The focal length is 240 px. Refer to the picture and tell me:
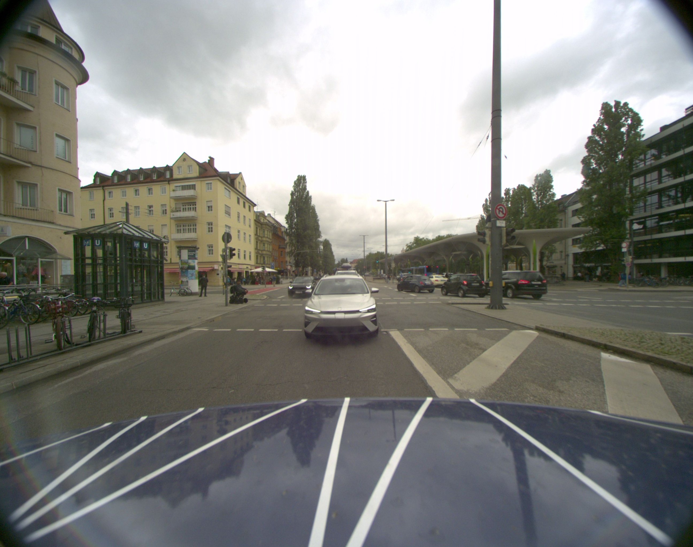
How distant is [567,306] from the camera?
11574mm

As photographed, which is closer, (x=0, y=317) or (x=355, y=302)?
(x=355, y=302)

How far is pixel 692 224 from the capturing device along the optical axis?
31.9 meters

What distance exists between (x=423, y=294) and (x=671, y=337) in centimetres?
1288

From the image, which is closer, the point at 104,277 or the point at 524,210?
the point at 104,277

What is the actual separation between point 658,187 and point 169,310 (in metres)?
60.4

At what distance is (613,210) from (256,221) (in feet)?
228

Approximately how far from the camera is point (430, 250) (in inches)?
1949

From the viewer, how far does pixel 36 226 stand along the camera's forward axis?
15.6 metres

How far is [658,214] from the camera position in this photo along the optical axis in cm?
3619

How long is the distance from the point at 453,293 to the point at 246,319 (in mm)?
12883

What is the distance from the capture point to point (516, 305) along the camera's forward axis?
11854 mm

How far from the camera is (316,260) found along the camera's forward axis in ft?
258

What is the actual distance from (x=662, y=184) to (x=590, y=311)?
4524cm

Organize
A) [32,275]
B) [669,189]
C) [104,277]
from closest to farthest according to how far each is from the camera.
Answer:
[104,277] < [32,275] < [669,189]

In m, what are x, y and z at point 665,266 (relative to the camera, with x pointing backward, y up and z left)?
(-36.03, 1.42, -47.03)

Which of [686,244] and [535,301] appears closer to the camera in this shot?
[535,301]

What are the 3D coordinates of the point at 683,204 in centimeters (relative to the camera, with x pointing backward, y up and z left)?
(-3233, 947, -4460)

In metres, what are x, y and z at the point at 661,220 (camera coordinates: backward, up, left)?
(-36.74, 8.44, -47.28)

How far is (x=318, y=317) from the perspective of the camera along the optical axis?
5.14 meters

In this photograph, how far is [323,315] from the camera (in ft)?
17.0

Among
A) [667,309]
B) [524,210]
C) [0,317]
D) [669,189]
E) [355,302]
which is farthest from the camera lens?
[524,210]

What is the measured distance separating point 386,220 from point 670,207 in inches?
1541
